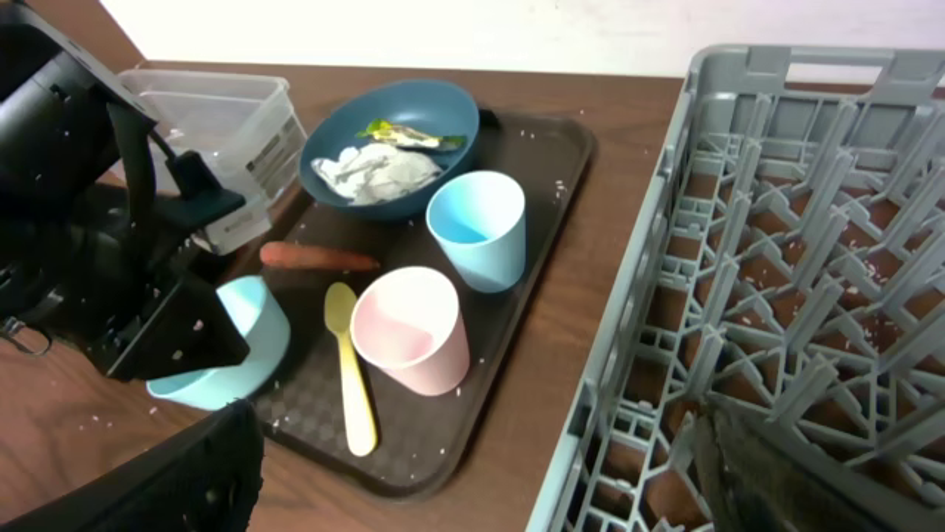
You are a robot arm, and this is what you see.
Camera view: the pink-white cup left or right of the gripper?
left
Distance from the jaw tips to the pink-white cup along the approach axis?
9.5 in
